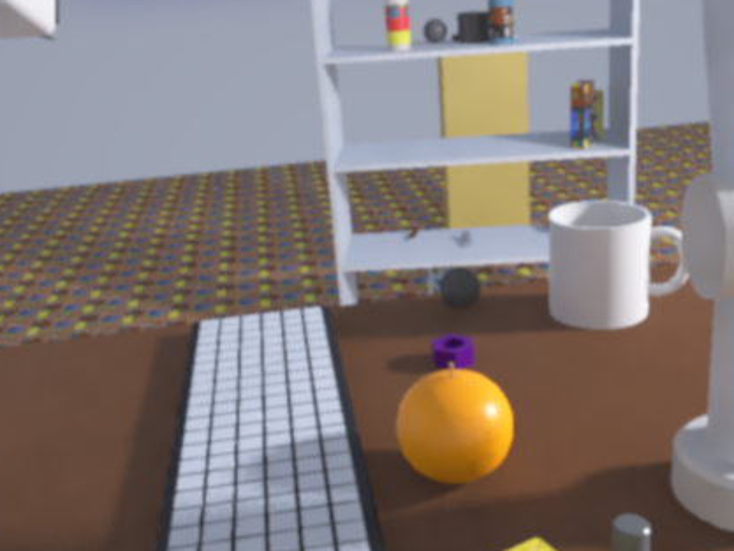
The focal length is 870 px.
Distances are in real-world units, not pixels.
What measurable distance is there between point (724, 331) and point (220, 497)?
1.027ft

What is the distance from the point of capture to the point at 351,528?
0.497m

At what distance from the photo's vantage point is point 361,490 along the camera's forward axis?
538mm

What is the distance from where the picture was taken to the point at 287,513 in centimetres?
51.7

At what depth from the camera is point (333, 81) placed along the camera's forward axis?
2.458m

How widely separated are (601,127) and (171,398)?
193.7 cm

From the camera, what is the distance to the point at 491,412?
533 millimetres

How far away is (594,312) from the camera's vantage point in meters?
0.760

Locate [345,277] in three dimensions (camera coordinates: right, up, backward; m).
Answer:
(-0.061, -0.005, -2.514)

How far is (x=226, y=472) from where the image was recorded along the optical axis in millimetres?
565

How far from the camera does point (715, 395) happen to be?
1.619 feet

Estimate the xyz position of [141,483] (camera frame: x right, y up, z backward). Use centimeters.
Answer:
(-15.2, -14.0, -59.3)

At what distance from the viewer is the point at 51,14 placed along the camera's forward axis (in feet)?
2.030

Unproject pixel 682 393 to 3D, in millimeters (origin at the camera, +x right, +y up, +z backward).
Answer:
(236, -89, -645)
